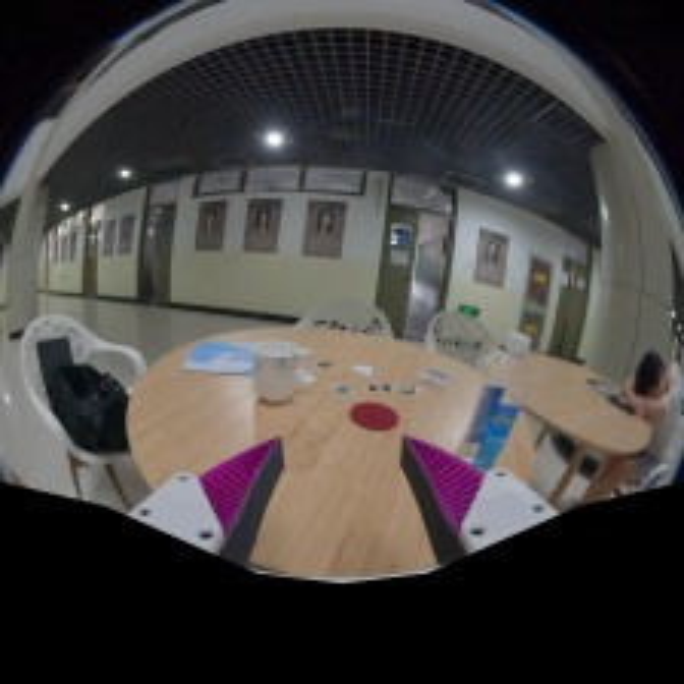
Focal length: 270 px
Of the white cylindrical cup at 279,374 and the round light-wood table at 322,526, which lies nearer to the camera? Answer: round light-wood table
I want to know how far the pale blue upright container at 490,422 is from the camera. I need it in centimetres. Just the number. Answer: 29.4
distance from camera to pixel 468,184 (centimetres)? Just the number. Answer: 334.4
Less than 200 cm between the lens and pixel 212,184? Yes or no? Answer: no
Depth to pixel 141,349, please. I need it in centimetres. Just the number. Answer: 243.0
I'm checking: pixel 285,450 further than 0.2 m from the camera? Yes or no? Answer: yes
